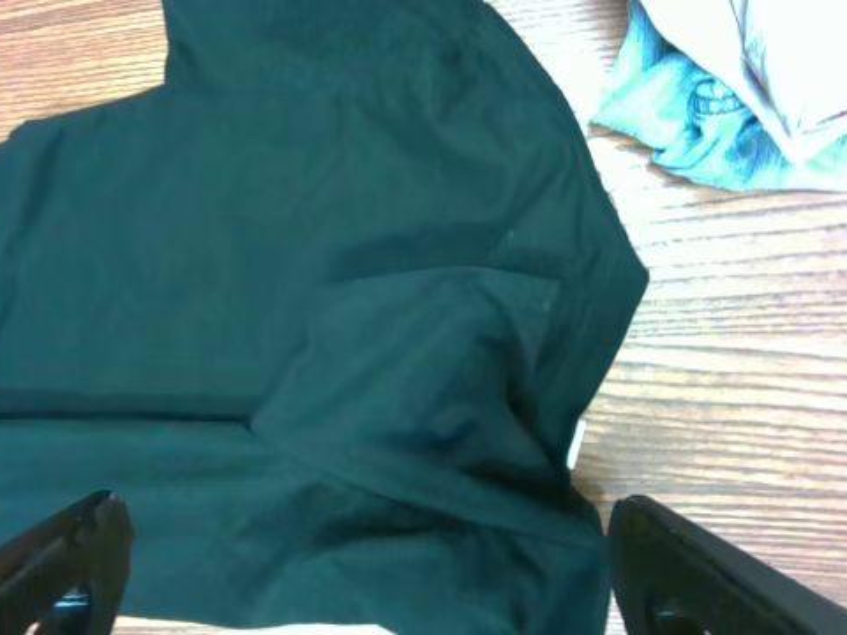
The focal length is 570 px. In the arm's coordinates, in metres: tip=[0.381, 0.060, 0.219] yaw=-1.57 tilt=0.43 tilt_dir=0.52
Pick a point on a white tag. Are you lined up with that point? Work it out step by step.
White tag: pixel (577, 441)
Going straight down, the gripper lands at: (459, 363)
Gap right in the image ≈ 0.061 m
Gap up in the image ≈ -0.043 m
Image right, in the arm's axes = (cos(yaw), sin(yaw)) = (cos(-1.57), sin(-1.57)) = (0.001, -1.000)
Image up, in the arm's axes = (-sin(yaw), cos(yaw)) = (1.000, 0.001)
Move = gap right × image right + gap up × image up = 0.061 × (0.001, -1.000) + (-0.043) × (1.000, 0.001) = (-0.043, -0.061) m
Goal = tip + move = (0.381, 0.060) + (-0.043, -0.061) = (0.338, -0.001) m
Distance to move = √((-0.043)² + (-0.061)²) = 0.075 m
Lined up (within 0.02 m)? 0.075 ≥ 0.02, so no
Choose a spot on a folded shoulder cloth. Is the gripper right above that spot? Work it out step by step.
Folded shoulder cloth: pixel (424, 390)
Going straight down, the gripper lands at: (459, 363)
Gap right in the image ≈ -0.018 m
Gap up in the image ≈ -0.015 m
Image right, in the arm's axes = (cos(yaw), sin(yaw)) = (cos(-1.57), sin(-1.57)) = (0.001, -1.000)
Image up, in the arm's axes = (-sin(yaw), cos(yaw)) = (1.000, 0.001)
Move = gap right × image right + gap up × image up = -0.018 × (0.001, -1.000) + (-0.015) × (1.000, 0.001) = (-0.015, 0.018) m
Goal = tip + move = (0.381, 0.060) + (-0.015, 0.018) = (0.366, 0.078) m
Distance to move = √((-0.015)² + 0.018²) = 0.023 m
Lined up (within 0.02 m)? 0.023 ≥ 0.02, so no
